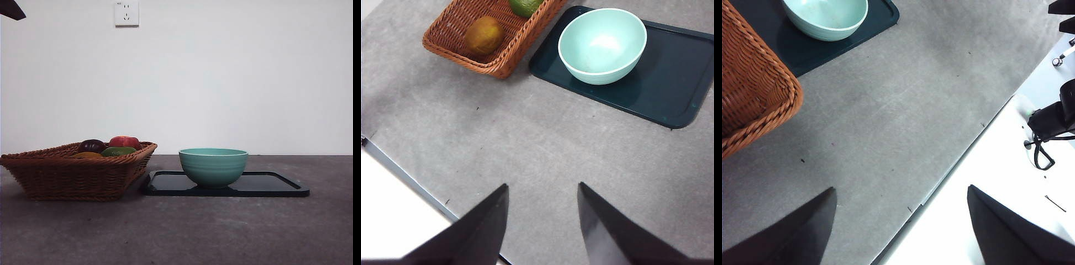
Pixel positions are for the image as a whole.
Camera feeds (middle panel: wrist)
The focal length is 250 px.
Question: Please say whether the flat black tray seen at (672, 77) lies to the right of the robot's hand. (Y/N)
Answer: Y

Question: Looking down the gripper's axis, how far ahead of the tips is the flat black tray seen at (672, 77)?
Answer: 10.1 in

